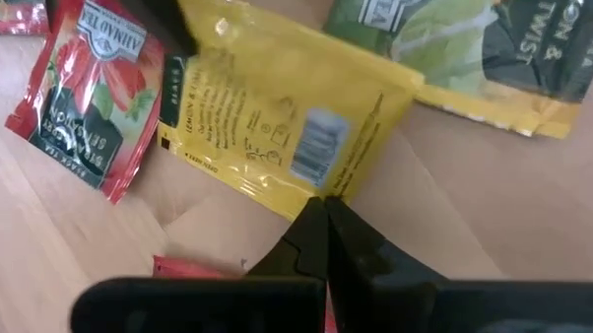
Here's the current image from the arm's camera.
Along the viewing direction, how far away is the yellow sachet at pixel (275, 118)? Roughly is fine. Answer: 10 centimetres.
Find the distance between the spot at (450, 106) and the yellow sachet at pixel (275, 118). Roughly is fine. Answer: 5 centimetres.
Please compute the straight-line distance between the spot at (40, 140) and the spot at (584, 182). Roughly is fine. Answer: 17 centimetres.
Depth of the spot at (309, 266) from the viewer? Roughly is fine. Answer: 6 centimetres.
